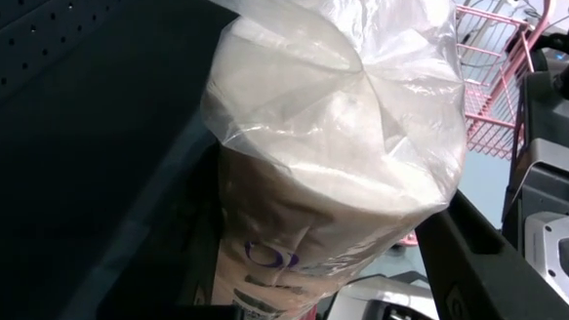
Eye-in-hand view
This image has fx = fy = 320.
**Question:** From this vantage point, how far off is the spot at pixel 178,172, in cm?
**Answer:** Approx. 27.4 centimetres

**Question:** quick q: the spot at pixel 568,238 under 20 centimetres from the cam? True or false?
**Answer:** False

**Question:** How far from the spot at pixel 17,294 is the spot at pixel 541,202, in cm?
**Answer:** Approx. 52.3 centimetres

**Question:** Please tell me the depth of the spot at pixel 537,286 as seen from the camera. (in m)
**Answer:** Approx. 0.077 metres

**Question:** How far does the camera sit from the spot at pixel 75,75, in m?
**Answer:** Approx. 0.322 metres

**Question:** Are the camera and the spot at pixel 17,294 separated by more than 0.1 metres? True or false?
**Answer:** True

